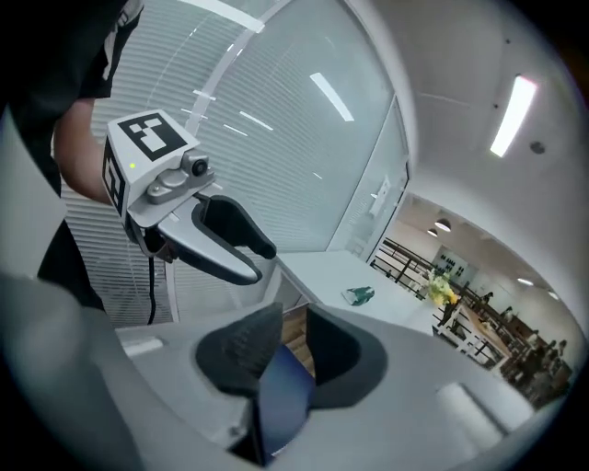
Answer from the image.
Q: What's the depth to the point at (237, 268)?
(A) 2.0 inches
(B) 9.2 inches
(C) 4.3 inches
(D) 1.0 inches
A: (C)
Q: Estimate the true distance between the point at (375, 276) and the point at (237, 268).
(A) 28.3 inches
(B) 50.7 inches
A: (B)
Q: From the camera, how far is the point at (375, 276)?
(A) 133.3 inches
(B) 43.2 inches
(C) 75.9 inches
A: (B)
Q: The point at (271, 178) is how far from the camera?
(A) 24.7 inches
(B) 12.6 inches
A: (A)
